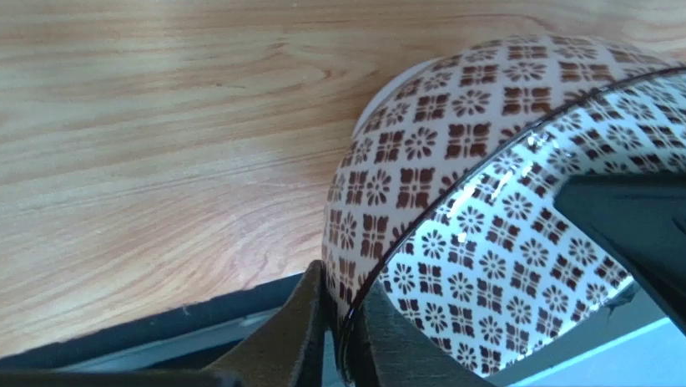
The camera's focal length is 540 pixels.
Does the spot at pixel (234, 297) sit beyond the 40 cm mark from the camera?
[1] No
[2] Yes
1
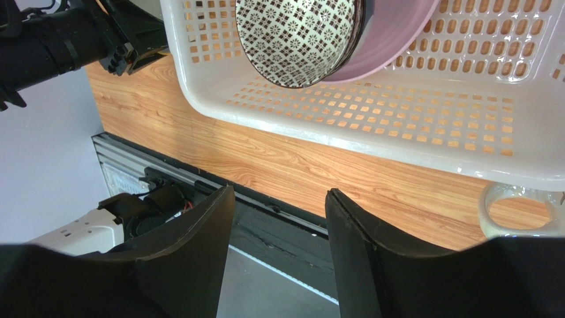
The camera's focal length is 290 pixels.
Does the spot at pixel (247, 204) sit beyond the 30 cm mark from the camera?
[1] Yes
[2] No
1
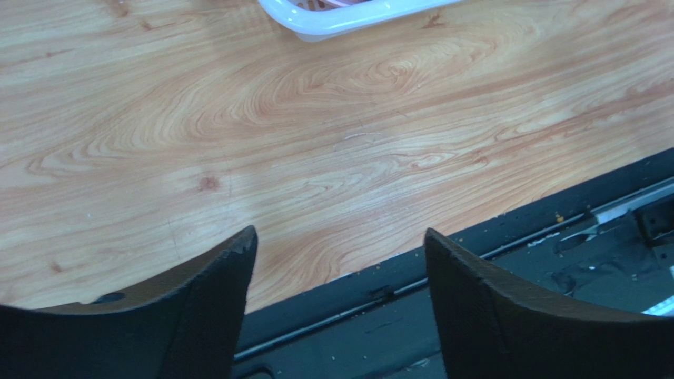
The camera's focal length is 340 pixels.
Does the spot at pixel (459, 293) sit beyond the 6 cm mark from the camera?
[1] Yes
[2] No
1
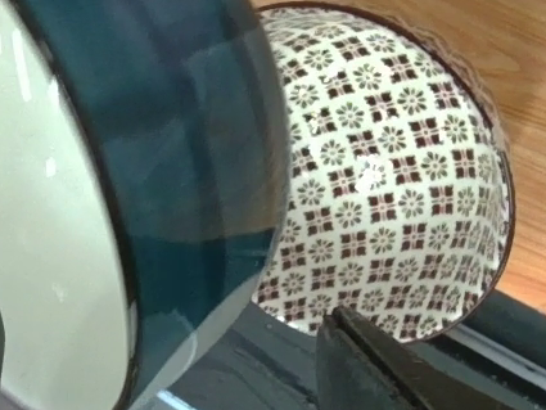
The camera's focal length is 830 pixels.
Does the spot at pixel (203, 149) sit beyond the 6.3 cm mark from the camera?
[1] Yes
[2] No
1
